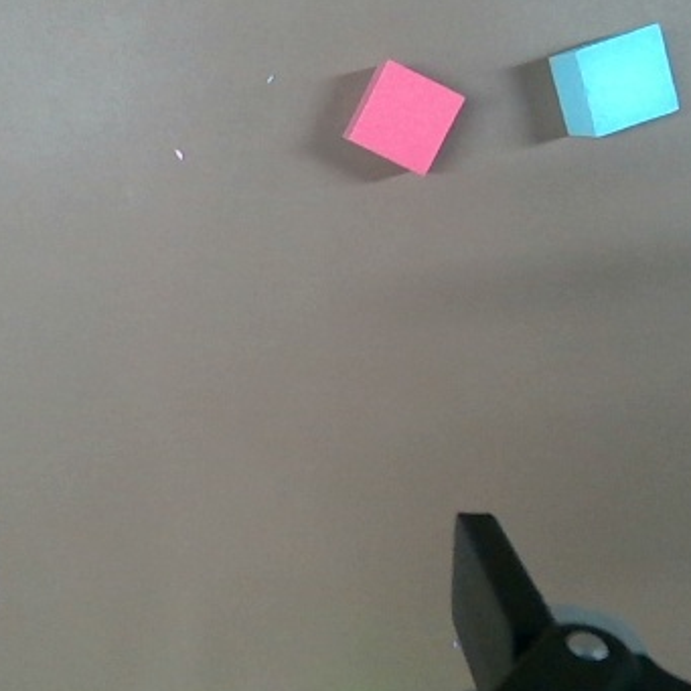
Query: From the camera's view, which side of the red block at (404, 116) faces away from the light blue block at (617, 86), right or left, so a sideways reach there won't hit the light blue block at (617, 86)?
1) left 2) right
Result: 1)
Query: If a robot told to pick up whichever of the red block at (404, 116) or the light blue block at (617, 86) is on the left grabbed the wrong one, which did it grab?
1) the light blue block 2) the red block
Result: 1)
